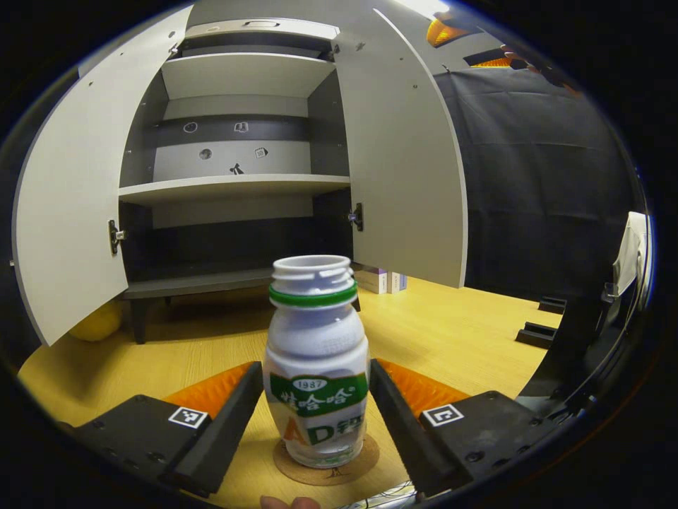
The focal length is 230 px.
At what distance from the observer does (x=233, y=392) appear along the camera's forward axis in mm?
90

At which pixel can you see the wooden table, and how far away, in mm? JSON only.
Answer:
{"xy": [462, 339], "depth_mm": 342}

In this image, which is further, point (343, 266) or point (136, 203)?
point (136, 203)

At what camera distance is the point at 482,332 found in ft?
1.159

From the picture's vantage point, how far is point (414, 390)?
0.315 ft

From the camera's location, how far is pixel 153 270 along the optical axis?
0.411 metres

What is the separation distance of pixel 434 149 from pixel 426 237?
145mm

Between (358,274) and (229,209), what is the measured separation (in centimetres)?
43.0

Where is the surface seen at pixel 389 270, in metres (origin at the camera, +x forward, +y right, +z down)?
(0.380, 0.087, 0.031)

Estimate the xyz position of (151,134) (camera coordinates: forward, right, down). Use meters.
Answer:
(0.362, -0.489, -0.378)

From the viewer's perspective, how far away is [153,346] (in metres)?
0.284

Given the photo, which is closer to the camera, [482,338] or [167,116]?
[482,338]

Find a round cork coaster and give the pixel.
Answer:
(325, 468)

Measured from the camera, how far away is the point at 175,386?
20.0 centimetres

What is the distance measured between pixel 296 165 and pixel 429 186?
0.518 metres

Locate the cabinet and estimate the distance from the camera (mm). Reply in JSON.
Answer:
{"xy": [237, 142], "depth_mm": 566}

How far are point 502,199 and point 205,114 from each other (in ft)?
4.612

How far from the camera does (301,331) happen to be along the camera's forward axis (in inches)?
3.83

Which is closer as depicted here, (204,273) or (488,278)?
(204,273)

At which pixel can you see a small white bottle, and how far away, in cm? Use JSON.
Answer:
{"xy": [316, 360], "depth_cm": 9.5}

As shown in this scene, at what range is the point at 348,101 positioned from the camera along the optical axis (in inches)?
16.41
